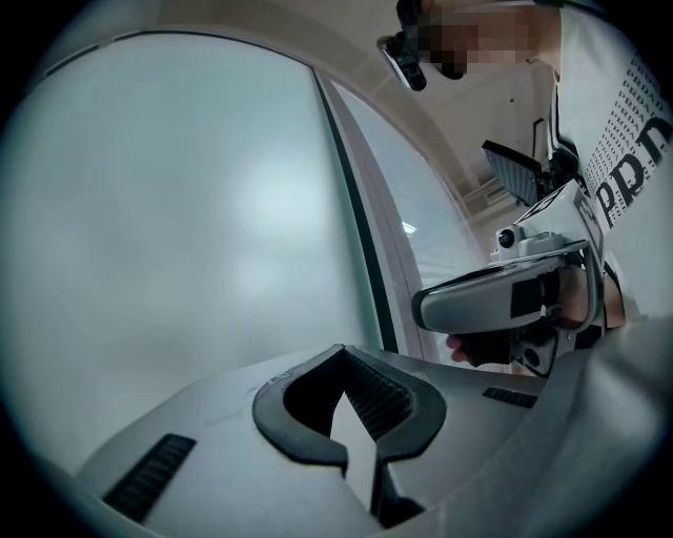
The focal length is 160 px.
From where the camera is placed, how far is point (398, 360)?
0.075m

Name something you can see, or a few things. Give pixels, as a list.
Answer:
- door (190, 232)

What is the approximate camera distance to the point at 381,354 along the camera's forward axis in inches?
3.36

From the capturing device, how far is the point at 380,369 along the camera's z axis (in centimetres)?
6.9
